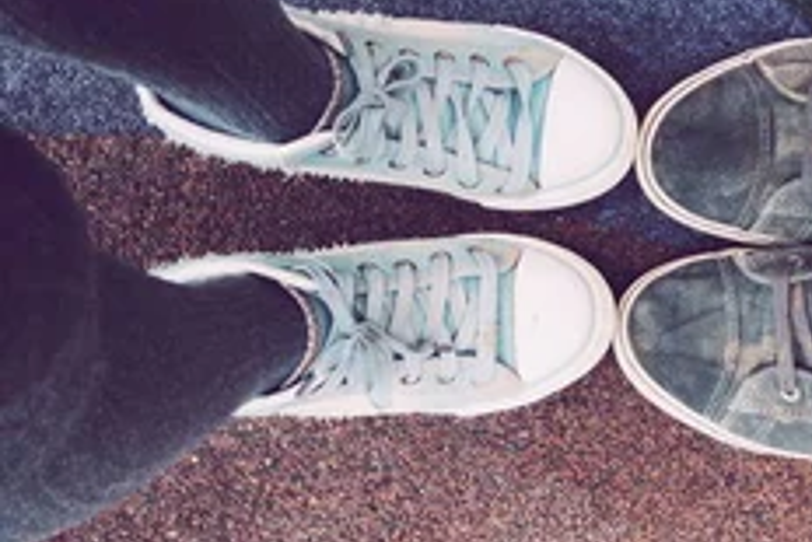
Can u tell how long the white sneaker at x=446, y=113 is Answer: 256 millimeters
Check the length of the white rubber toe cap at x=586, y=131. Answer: 69 millimeters
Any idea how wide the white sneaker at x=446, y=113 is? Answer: 85 millimeters
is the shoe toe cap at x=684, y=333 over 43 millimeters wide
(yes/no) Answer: yes
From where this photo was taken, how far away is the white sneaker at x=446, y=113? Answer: 1103 millimeters
